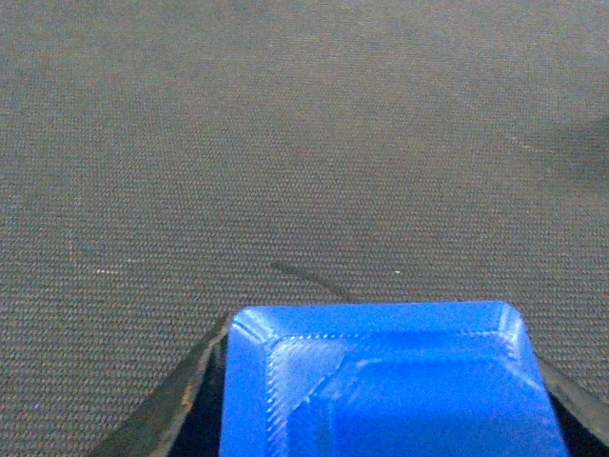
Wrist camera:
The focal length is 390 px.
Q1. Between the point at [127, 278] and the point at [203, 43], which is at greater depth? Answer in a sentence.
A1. The point at [203, 43] is further away.

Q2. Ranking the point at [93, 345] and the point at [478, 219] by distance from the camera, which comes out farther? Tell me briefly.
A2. Looks like the point at [478, 219].

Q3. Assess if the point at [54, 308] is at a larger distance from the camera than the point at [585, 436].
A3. Yes

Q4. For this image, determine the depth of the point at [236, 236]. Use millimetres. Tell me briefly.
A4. Maybe 145 mm.

